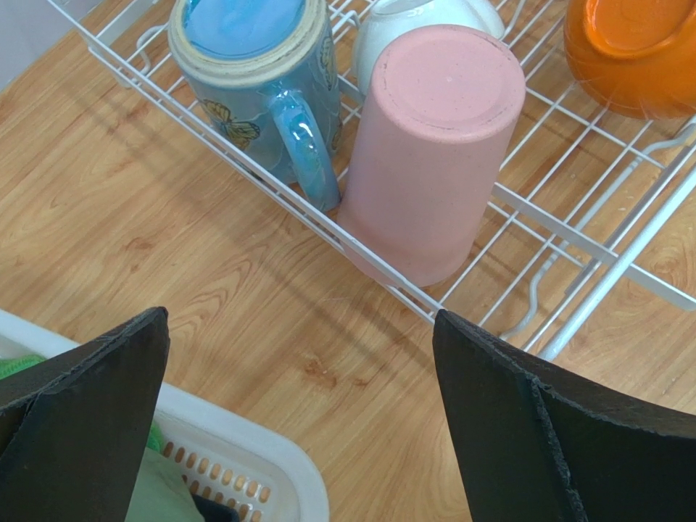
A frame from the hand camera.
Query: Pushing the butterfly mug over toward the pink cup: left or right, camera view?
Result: right
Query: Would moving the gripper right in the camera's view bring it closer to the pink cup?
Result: yes
